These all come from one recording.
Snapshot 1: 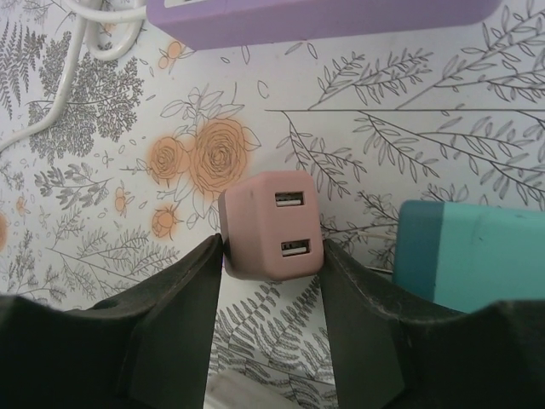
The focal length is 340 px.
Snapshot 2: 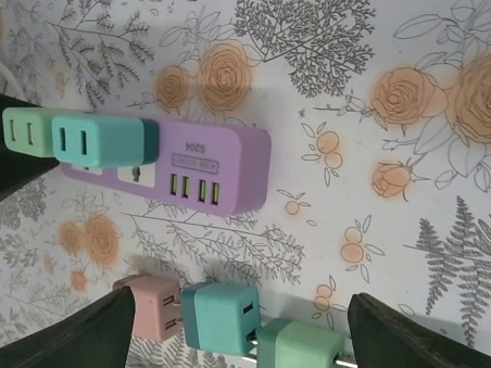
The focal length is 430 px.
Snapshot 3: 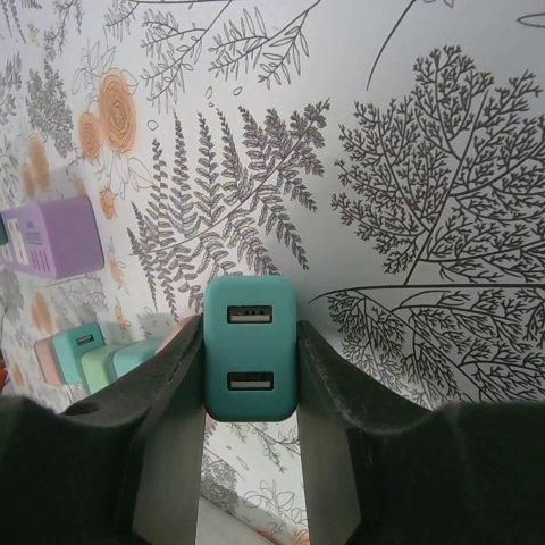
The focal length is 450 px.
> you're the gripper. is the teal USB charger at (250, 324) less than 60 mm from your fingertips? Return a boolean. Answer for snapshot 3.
true
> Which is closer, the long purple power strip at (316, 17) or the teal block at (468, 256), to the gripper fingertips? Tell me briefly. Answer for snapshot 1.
the teal block
